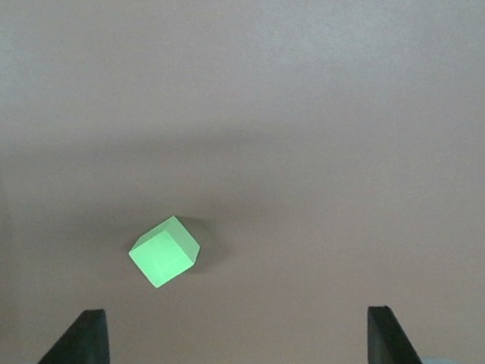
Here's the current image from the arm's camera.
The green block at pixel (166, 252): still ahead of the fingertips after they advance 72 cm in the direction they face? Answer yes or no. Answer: No.
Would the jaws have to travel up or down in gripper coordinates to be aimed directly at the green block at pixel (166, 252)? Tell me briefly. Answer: Move the gripper down.
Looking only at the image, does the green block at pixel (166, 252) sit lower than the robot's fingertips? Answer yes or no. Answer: No.
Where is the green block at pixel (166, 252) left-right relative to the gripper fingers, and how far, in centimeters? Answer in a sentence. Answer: The lateral shift required before the jaws line up with the green block at pixel (166, 252) is 11.4 cm to the left.
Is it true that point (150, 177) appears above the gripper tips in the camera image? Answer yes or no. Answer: Yes.
